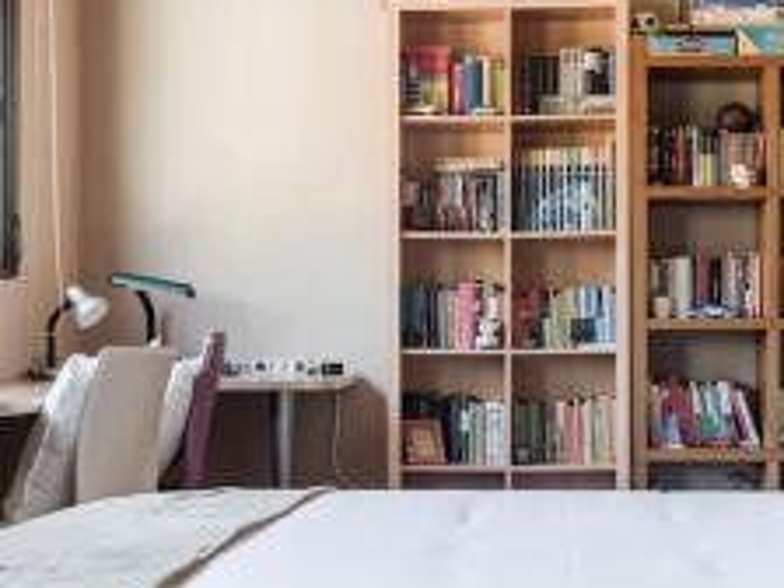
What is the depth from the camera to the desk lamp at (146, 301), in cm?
394.7
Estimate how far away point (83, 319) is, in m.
3.997
